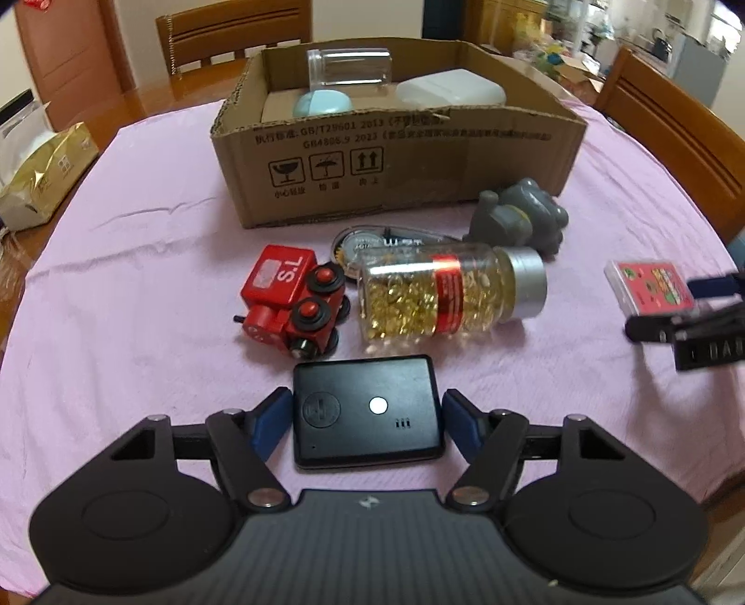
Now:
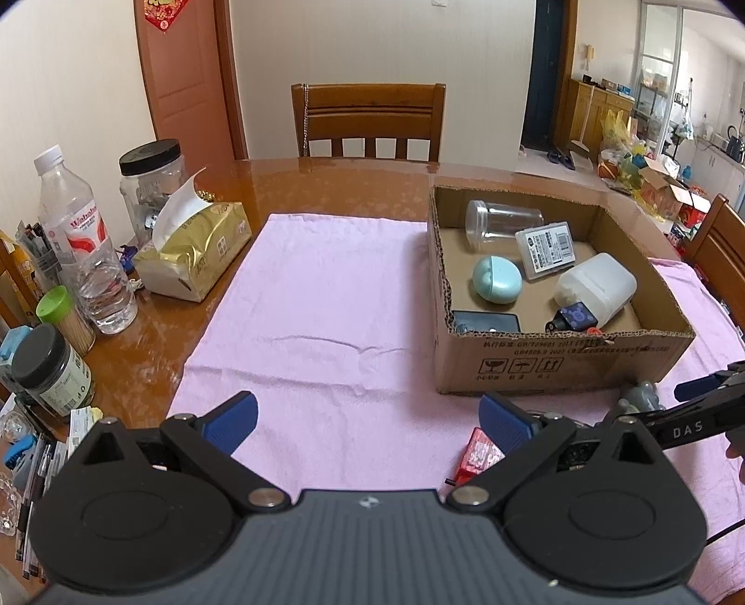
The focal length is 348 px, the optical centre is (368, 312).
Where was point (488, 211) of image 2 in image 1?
[322, 57]
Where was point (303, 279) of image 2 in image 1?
[133, 168]
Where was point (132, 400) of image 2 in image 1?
out of view
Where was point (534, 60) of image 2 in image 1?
out of view
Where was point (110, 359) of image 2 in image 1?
out of view
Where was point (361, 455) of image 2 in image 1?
[154, 312]
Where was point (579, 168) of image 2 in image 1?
hidden
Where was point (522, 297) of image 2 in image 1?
hidden
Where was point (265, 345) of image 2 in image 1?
[89, 235]
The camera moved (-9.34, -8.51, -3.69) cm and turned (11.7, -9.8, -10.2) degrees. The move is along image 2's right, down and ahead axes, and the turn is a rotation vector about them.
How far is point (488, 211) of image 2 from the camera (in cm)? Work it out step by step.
In image 1: (322, 57)
Lens distortion: too large to triangulate
Depth: about 37.1 cm
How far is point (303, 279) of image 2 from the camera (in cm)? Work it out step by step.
In image 1: (133, 168)
Lens distortion: too large to triangulate
Depth: about 37.2 cm
